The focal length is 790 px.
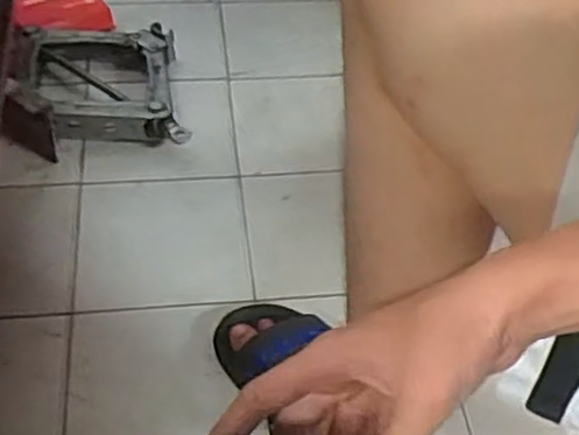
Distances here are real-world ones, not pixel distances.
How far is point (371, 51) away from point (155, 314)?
47.4 cm

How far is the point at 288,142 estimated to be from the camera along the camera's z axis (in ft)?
3.388

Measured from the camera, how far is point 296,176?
0.992 m

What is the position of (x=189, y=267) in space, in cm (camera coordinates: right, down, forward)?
(-11.2, 5.6, 88.2)

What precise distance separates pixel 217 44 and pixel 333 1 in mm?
235

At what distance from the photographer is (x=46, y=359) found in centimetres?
79.3

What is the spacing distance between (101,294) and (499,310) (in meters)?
0.586

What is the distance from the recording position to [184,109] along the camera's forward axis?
105.6 centimetres

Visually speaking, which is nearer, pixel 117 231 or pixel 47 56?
pixel 117 231

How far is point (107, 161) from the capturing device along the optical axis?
3.222 ft

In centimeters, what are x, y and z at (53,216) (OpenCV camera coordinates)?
(-27.3, -0.1, 91.4)

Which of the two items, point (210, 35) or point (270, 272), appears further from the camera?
point (210, 35)

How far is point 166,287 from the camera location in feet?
2.838

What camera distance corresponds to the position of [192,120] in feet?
3.393

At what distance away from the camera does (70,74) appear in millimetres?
1060

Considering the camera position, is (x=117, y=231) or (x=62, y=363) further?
(x=117, y=231)

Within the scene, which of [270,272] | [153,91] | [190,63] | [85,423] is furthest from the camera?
[190,63]

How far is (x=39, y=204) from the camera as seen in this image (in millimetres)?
929

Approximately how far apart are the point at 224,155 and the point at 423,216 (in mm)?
525

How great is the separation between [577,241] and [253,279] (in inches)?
21.80

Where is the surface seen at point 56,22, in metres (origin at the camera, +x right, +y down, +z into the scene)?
(-0.325, -0.271, 1.113)

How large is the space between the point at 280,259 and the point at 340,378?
534 millimetres

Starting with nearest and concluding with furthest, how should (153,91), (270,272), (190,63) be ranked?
1. (270,272)
2. (153,91)
3. (190,63)
